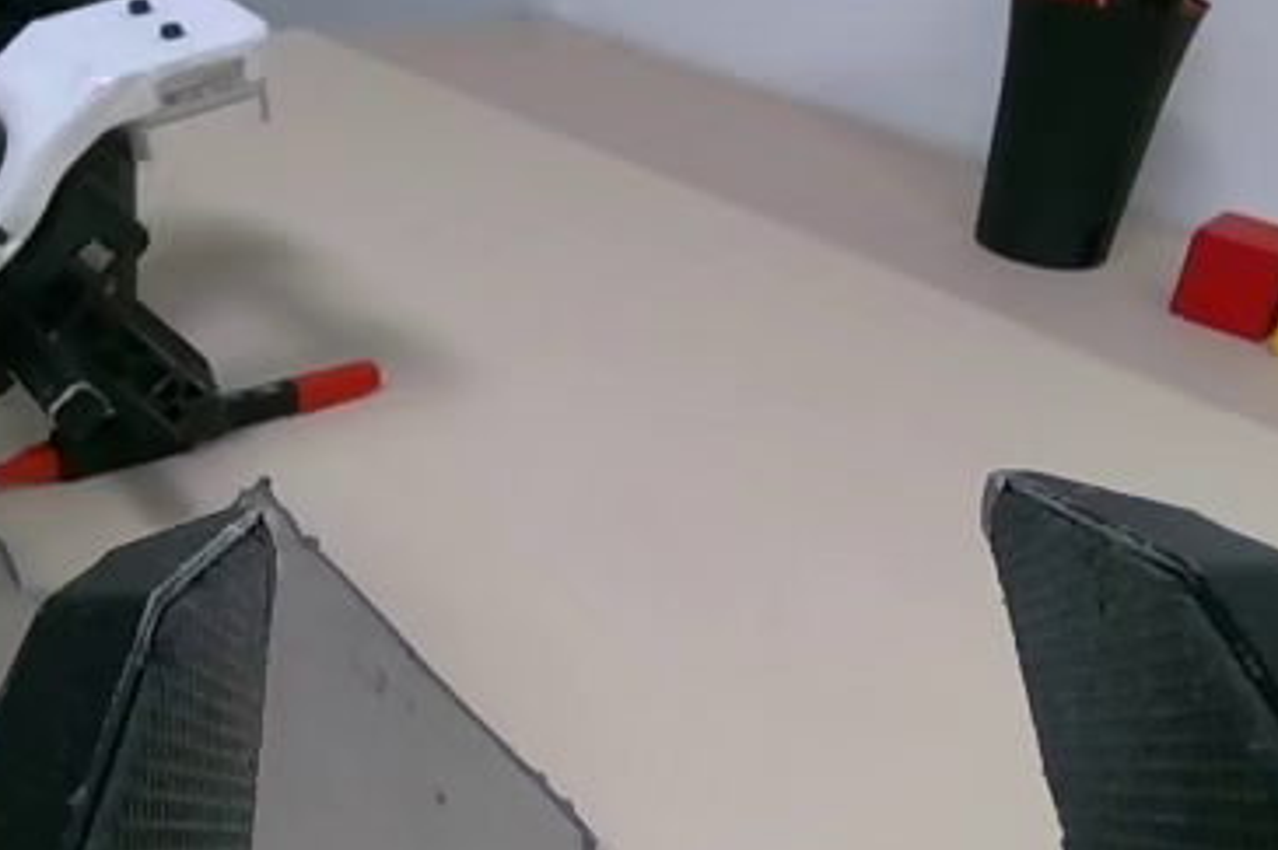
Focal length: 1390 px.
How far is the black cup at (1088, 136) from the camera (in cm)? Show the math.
Actual size ≈ 11.4 cm
Endpoints: (1068, 267), (1108, 7)
Size in pixels = √((1108 − 1068)² + (267 − 7)²) = 263 px
Distance = focal length × actual size / size in pixels = 1390 × 11.4 / 263 = 60.3 cm
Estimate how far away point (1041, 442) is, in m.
0.465
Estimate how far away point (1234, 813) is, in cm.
7.0
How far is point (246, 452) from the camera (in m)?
0.413
